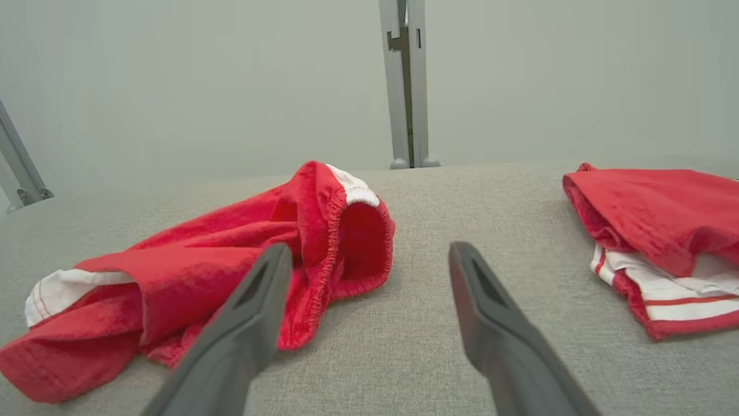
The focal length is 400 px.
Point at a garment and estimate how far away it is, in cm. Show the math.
Position in the image: (126, 305)
Edges: (10, 381), (390, 217)
Apparent span = √((390 - 10)² + (381 - 217)²) = 414 px
Real span ≈ 25.8 cm
Depth = focal length × real span / apparent span = 400 × 25.8 / 414 = 24.9 cm
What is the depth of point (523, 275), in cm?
30.1
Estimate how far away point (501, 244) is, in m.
0.337
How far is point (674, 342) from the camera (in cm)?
23.7
